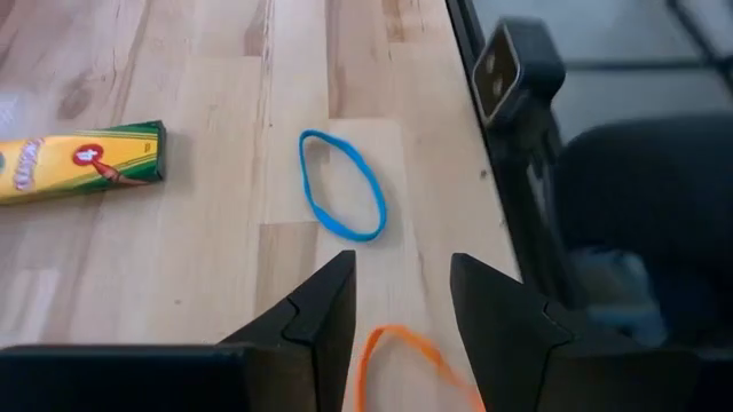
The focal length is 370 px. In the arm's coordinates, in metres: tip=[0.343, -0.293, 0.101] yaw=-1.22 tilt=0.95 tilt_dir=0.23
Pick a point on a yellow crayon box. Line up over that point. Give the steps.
Yellow crayon box: pixel (87, 160)
Spot straight below the gripper: (365, 340)
Error right in the image ≈ -0.149 m
Error up in the image ≈ 0.083 m
Image right, in the arm's axes = (cos(yaw), sin(yaw)) = (cos(-1.22), sin(-1.22)) = (0.344, -0.939)
Image up, in the arm's axes = (-sin(yaw), cos(yaw)) = (0.939, 0.344)
Move = error right × image right + error up × image up = -0.149 × (0.344, -0.939) + 0.083 × (0.939, 0.344) = (0.027, 0.168) m
Goal = tip + move = (0.343, -0.293) + (0.027, 0.168) = (0.370, -0.125) m
Length of the move = √(0.027² + 0.168²) = 0.170 m
Lined up already (within 0.02 m)? 0.170 ≥ 0.02, so no
